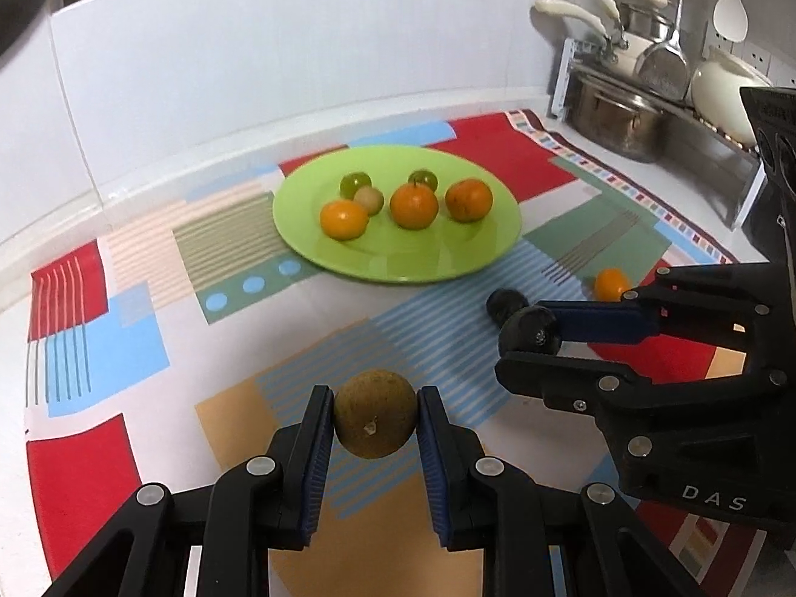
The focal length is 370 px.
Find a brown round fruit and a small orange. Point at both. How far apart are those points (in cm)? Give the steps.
Brown round fruit: pixel (377, 411), depth ≈ 10.3 cm
Small orange: pixel (343, 220), depth ≈ 27.6 cm
Gap across the image ≈ 9.6 cm
Depth gap = 27.6 - 10.3 = 17.3 cm
Straight-line distance = √(gap across the image² + depth gap²) = √(9.6² + 17.3²) = 19.8 cm
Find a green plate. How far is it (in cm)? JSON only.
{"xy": [386, 253], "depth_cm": 28.2}
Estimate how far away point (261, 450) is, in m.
0.181
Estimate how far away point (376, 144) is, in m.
0.386
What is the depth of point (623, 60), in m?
0.402
